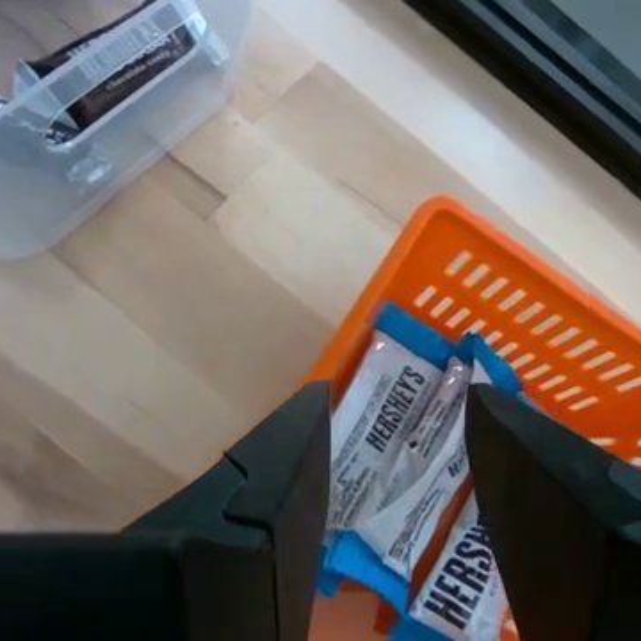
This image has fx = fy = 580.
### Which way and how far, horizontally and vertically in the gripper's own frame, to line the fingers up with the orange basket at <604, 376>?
Right 2.8 inches, then down 1.2 inches.

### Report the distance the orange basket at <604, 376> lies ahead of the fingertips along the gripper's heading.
3.1 inches.

